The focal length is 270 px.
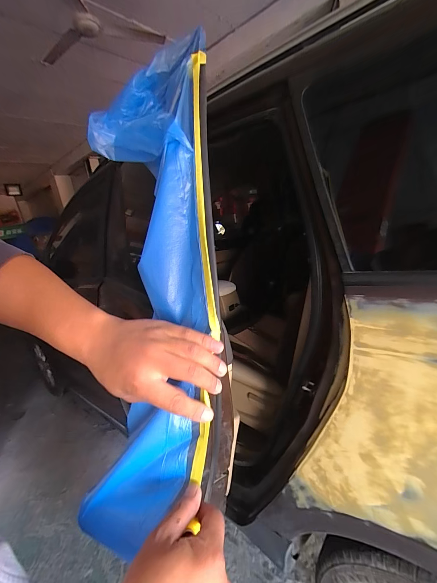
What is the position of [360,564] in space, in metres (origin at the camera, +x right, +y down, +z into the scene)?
(0.330, 0.635, 0.624)

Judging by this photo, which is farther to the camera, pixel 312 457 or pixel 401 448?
pixel 312 457

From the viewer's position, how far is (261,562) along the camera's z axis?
1069mm

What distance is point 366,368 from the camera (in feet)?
1.600

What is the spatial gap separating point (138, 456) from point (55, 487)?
5.752ft

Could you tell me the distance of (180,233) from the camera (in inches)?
14.74

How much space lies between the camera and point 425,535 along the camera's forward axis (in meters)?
0.464

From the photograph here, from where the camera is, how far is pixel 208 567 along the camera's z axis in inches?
8.53

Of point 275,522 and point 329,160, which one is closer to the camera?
point 275,522

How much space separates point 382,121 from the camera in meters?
0.953

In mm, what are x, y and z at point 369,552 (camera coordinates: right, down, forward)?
(344, 596, 611)

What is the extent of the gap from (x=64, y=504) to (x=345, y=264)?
6.068 feet

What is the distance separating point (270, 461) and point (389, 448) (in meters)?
0.597

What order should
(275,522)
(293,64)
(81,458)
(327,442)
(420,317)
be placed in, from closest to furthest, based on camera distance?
1. (420,317)
2. (327,442)
3. (293,64)
4. (275,522)
5. (81,458)

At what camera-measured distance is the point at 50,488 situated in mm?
1551

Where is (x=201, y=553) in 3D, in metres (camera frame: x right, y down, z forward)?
(-0.014, 0.220, 0.225)

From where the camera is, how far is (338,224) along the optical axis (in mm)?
527

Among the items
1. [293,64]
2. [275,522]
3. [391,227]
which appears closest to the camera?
[293,64]

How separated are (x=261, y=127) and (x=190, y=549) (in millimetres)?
874

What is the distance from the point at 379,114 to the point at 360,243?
44.4 centimetres

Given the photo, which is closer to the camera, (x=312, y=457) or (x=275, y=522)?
(x=312, y=457)

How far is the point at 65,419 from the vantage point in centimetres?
210.3

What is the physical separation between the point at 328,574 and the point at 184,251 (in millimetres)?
926
